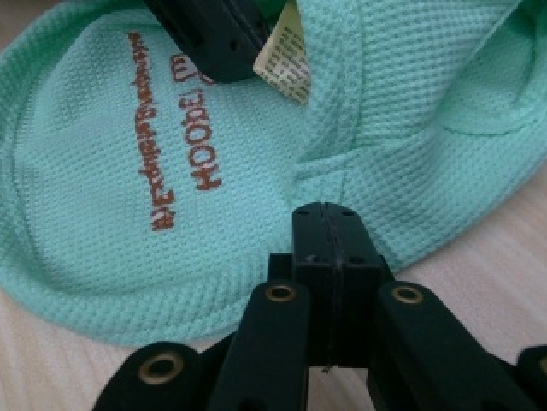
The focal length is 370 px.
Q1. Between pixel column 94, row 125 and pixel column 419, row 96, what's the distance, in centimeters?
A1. 11.7 cm

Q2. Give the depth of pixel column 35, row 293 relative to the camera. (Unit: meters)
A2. 0.116 m

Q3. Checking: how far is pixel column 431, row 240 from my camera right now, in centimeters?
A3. 8.9 cm

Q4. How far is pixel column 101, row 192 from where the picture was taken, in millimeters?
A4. 132 mm

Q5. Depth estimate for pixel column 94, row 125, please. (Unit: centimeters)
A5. 14.3 cm

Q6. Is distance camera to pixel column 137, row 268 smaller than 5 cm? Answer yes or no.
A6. No

